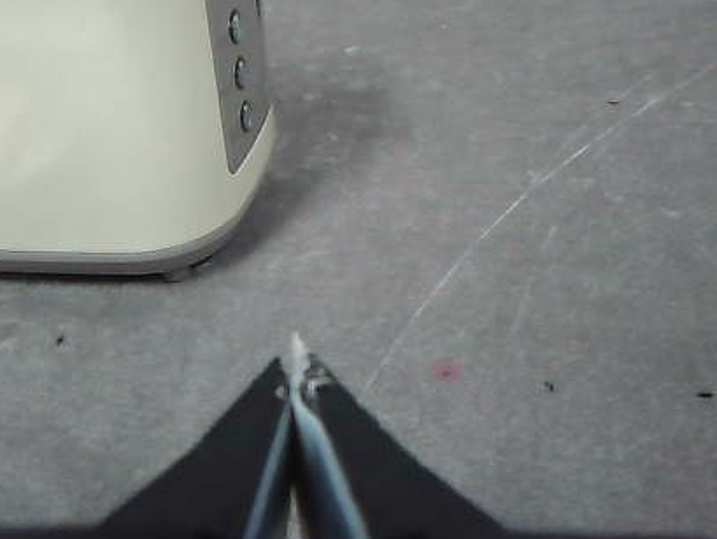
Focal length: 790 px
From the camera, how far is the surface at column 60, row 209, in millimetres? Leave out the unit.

324

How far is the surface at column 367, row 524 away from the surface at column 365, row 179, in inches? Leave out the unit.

13.9

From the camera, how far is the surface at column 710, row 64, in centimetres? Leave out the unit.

53.2

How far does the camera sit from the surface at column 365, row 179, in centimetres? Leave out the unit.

42.8

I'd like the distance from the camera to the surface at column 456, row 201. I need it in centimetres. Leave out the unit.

40.8

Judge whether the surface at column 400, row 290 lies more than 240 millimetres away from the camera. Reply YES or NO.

YES.

